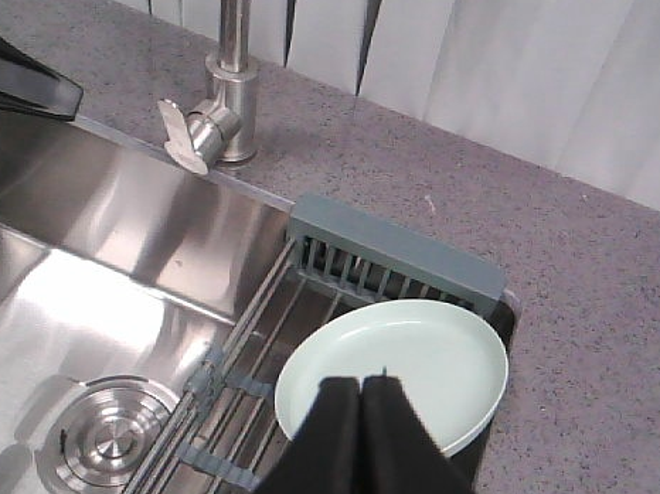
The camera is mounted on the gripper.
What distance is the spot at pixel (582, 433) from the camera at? The camera is separated from the spot at pixel (582, 433) by 501 millimeters.
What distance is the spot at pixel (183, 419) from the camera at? The camera is separated from the spot at pixel (183, 419) by 504 millimeters.
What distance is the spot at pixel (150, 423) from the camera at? The camera is separated from the spot at pixel (150, 423) by 676 millimeters.
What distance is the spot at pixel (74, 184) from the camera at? The camera is separated from the spot at pixel (74, 184) by 703 millimeters.
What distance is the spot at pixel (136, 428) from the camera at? The camera is separated from the spot at pixel (136, 428) by 673 millimeters.
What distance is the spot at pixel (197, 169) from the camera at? The camera is separated from the spot at pixel (197, 169) by 585 millimeters.
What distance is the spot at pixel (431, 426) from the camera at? The spot at pixel (431, 426) has a depth from the camera of 510 millimeters.
